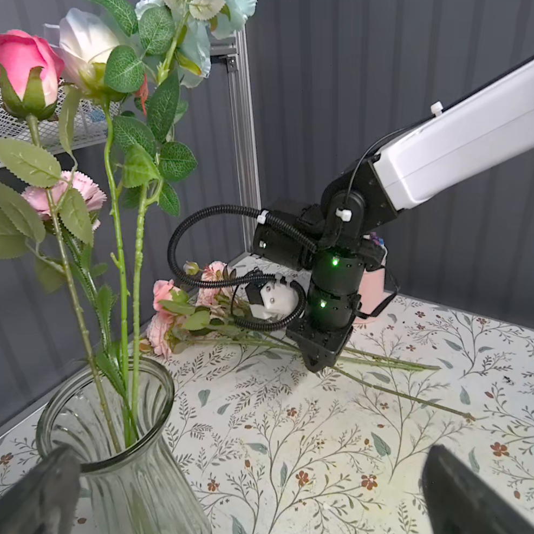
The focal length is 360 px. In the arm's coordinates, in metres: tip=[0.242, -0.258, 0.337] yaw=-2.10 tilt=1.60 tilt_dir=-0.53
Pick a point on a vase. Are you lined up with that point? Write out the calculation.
Vase: at (132, 500)
Where the gripper would land, going straight down: below the picture
Offset right in the picture ≈ -0.107 m
Offset up in the picture ≈ 0.108 m
Picture right, in the arm's axes = (cos(yaw), sin(yaw)) = (cos(-2.10), sin(-2.10)) = (-0.505, -0.863)
Picture up, in the arm's axes = (-sin(yaw), cos(yaw)) = (0.863, -0.505)
Move = offset right · picture right + offset up · picture up = -0.107 · (-0.505, -0.863) + 0.108 · (0.863, -0.505) = (0.147, 0.038) m
Target = tip + move = (0.242, -0.258) + (0.147, 0.038) = (0.389, -0.220) m
Distance to move = √(0.147² + 0.038²) = 0.152 m
Lined up (within 0.02 m)? 0.152 ≥ 0.02, so no
